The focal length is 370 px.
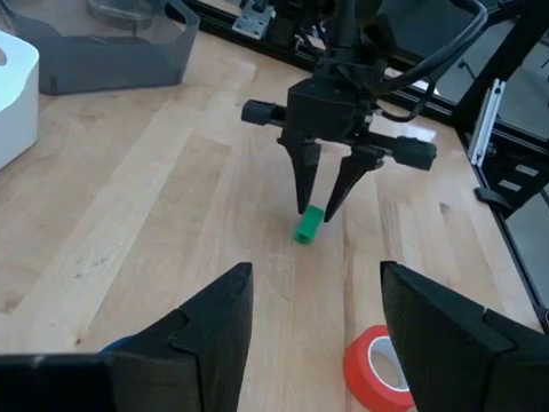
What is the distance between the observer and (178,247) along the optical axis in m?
0.311

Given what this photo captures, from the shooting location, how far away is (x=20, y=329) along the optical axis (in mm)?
232

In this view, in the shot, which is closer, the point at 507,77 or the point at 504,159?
the point at 507,77

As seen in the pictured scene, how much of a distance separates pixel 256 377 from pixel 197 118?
304 mm

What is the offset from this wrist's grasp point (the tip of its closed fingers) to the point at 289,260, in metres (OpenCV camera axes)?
(0.002, 0.030, 0.229)

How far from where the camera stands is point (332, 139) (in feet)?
0.937

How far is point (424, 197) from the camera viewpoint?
0.485m

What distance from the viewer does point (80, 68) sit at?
38.6 cm

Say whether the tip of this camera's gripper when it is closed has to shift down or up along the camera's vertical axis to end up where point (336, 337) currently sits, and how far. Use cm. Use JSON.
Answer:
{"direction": "down", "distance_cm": 8.6}

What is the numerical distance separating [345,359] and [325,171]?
23.6cm

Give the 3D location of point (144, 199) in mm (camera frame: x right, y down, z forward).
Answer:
(-117, -6, 335)

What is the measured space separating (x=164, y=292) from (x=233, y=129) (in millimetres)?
237

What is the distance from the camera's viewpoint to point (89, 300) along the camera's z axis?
0.845ft

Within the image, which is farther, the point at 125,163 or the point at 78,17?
the point at 78,17

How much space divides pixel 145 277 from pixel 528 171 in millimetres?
742

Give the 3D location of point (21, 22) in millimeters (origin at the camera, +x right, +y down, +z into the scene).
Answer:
(-229, -166, 336)

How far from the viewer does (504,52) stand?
58.7cm

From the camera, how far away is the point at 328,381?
270 millimetres

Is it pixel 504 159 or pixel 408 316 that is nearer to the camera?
pixel 408 316

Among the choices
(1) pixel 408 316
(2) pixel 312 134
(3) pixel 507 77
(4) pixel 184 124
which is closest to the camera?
(1) pixel 408 316

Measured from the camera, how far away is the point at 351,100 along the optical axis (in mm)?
273

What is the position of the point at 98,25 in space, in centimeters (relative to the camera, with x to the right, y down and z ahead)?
(-24.5, -25.1, 51.8)

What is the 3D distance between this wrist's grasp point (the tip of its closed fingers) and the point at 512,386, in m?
0.061

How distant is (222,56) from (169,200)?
327 millimetres

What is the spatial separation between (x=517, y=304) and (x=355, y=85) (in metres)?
0.302

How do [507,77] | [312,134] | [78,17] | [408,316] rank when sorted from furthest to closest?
1. [507,77]
2. [78,17]
3. [312,134]
4. [408,316]

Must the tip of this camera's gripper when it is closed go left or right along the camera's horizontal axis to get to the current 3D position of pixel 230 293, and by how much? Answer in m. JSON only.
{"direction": "left", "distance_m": 0.022}
